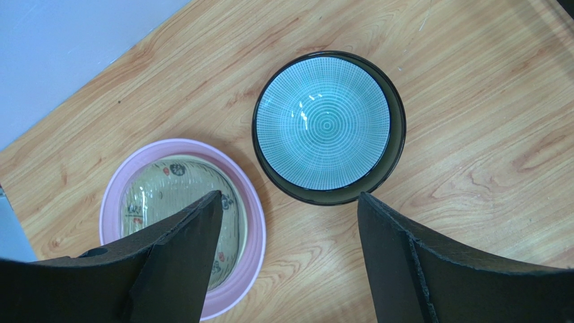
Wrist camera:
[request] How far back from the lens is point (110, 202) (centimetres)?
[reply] 32.8 centimetres
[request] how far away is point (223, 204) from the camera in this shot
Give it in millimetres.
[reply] 323 millimetres
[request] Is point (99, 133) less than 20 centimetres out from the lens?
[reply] no
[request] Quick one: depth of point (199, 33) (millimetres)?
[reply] 337 millimetres
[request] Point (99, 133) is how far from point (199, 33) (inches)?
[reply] 7.1 inches
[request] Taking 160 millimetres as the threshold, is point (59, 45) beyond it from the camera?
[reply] yes
